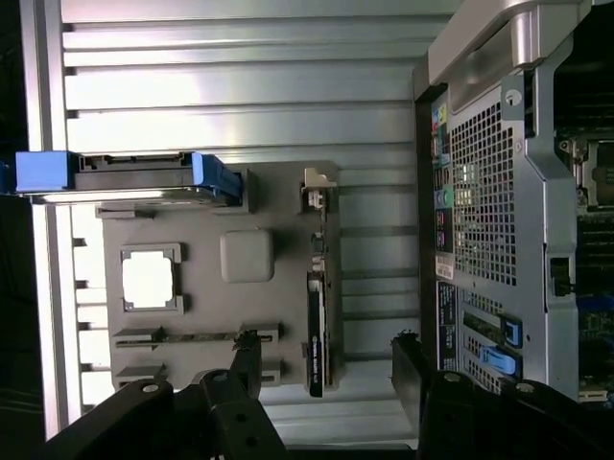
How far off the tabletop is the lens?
14.0in
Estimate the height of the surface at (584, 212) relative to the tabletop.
0.7in
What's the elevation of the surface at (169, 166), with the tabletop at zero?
6.1in
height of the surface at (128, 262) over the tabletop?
0.9in
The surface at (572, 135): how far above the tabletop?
0.7in
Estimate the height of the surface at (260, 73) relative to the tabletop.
0.0in
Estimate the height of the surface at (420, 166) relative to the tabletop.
0.6in
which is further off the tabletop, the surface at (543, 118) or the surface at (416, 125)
the surface at (543, 118)
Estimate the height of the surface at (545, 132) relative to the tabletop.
6.0in
